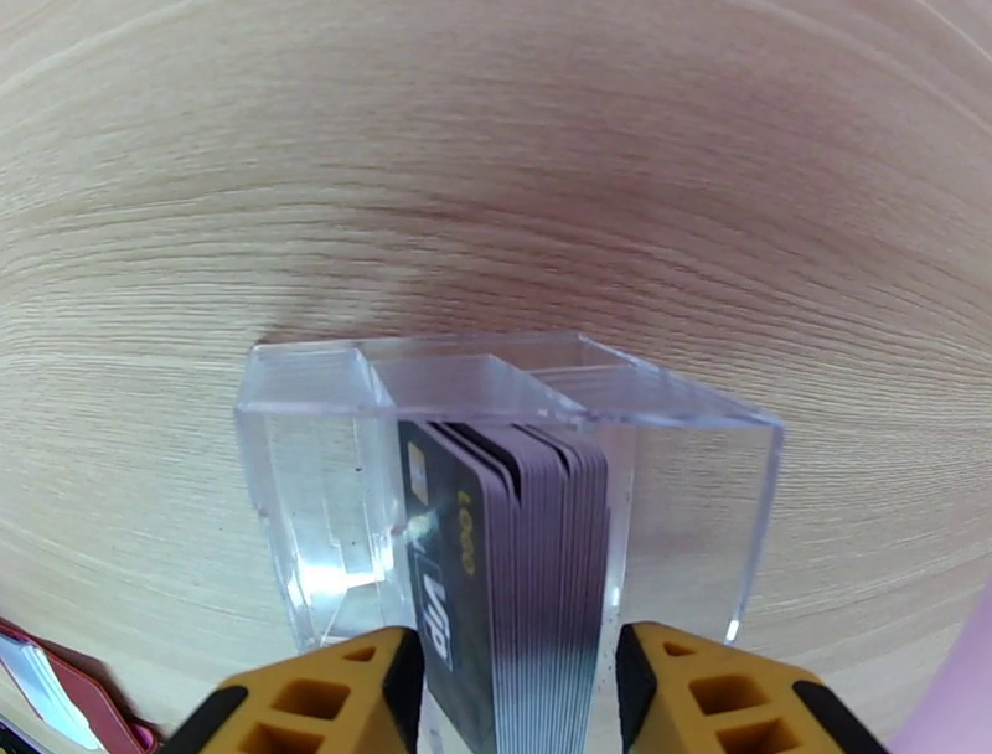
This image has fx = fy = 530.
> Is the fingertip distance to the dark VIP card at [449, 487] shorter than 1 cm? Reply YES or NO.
NO
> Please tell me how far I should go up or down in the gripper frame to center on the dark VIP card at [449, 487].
up by 2.9 cm
